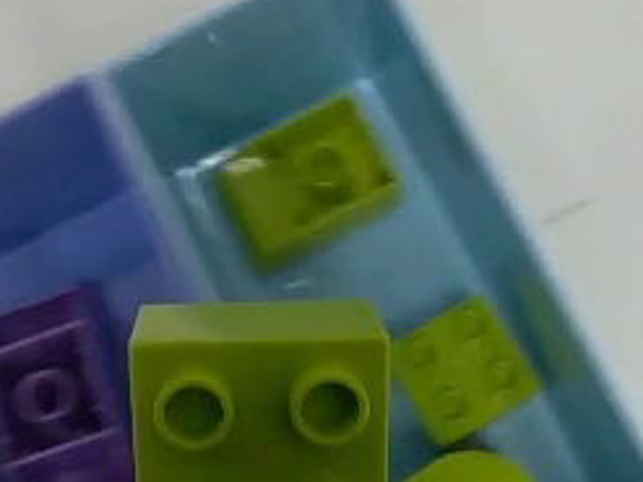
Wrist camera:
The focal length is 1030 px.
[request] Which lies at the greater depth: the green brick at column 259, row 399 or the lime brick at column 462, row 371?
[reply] the lime brick
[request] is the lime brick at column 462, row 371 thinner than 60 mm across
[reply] yes
